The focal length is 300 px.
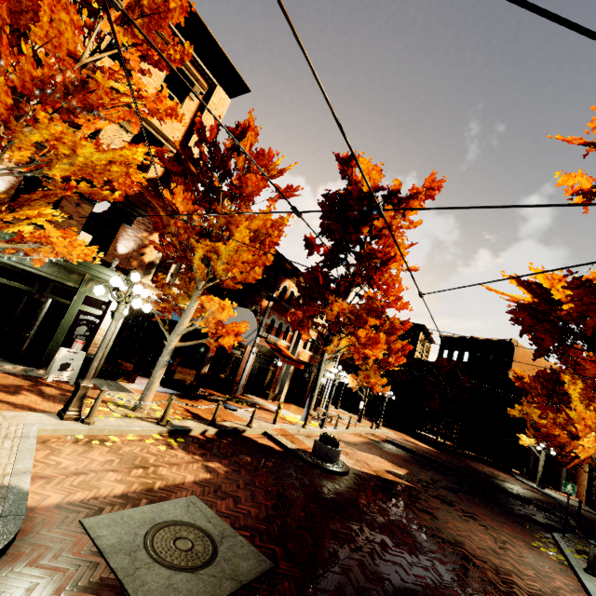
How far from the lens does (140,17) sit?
23.2ft

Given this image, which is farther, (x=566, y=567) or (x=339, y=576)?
(x=566, y=567)

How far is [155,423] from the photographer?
8531mm

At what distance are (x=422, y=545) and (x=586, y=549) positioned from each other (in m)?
9.13

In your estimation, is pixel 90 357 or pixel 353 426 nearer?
pixel 90 357

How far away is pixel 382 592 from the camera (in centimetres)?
483

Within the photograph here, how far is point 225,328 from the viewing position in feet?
30.1

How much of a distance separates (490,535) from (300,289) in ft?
42.8

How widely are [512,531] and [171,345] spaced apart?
13.5 m

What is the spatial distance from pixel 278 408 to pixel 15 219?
11.6 meters

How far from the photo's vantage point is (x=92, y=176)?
6.34 metres

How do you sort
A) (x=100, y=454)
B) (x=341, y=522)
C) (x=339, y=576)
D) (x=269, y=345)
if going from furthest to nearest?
(x=269, y=345) → (x=341, y=522) → (x=100, y=454) → (x=339, y=576)

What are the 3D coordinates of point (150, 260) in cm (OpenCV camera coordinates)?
(-609, -156, 1229)

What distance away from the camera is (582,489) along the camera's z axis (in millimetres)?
24219

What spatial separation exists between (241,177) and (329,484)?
9937mm

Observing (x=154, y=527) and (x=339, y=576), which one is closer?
(x=154, y=527)

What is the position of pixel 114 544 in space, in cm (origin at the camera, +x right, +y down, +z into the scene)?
(-242, 324, 392)

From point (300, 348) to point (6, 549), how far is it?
66.1 feet

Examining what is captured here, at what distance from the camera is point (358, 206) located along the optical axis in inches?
688

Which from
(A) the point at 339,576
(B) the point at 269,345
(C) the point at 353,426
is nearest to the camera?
(A) the point at 339,576

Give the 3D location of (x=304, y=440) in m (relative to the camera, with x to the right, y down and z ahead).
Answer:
(0.30, 6.09, 12.79)

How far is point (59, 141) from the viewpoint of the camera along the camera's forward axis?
212 inches

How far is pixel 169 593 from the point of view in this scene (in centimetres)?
348
